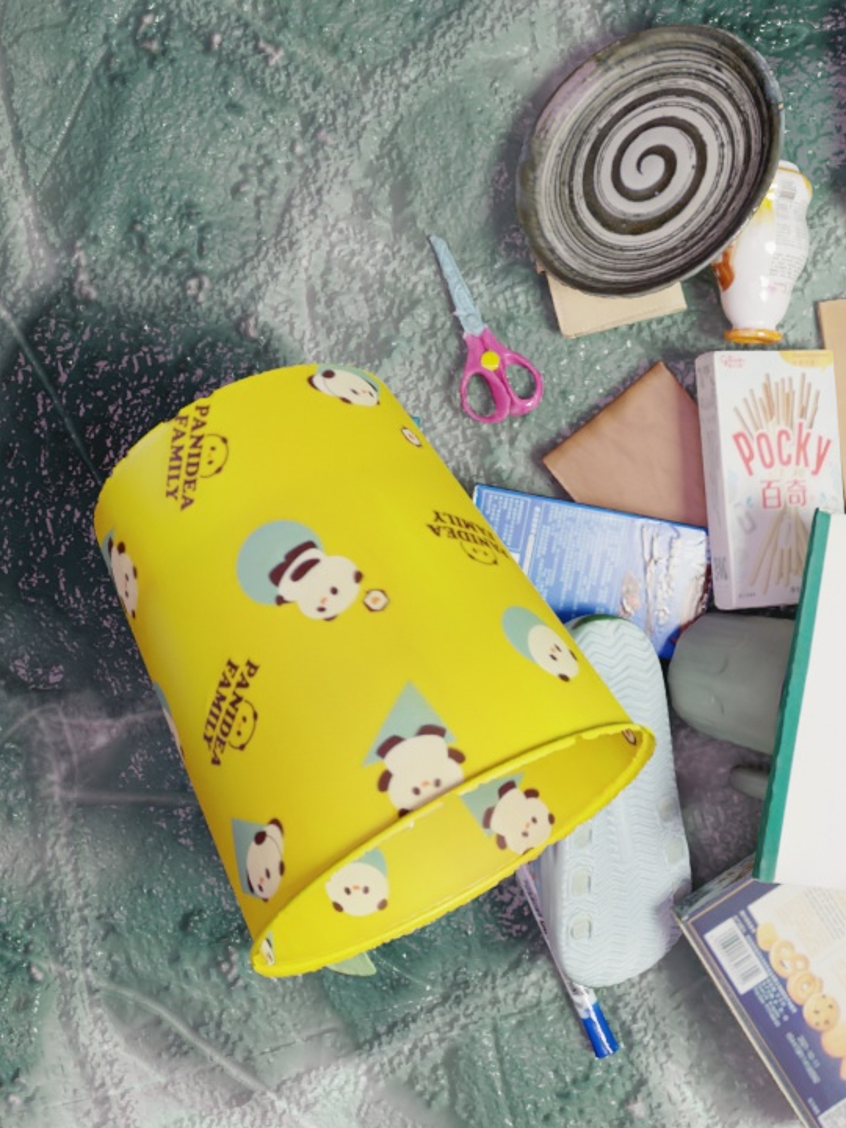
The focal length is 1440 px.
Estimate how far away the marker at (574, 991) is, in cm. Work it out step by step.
Edges: (520, 868), (609, 1055)
Real size across the view ≈ 13.5 cm
Size in the image = √((609 − 520)² + (1055 − 868)²) = 207 px
Distance = focal length × real size ÷ size in the image = 1440 × 13.5 ÷ 207 = 93.9 cm
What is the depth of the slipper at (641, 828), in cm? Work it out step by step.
Edges: (580, 616), (630, 979)
Real size across the view ≈ 22.6 cm
Size in the image = √((630 − 580)² + (979 − 616)²) = 366 px
Distance = focal length × real size ÷ size in the image = 1440 × 22.6 ÷ 366 = 88.9 cm
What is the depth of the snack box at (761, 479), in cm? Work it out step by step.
Edges: (762, 350), (783, 605)
Real size across the view ≈ 15.8 cm
Size in the image = √((783 − 762)² + (605 − 350)²) = 256 px
Distance = focal length × real size ÷ size in the image = 1440 × 15.8 ÷ 256 = 88.9 cm
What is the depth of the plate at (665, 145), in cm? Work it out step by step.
Edges: (650, 27), (648, 291)
Real size across the view ≈ 16.0 cm
Size in the image = √((650 − 648)² + (291 − 27)²) = 264 px
Distance = focal length × real size ÷ size in the image = 1440 × 16.0 ÷ 264 = 87.3 cm
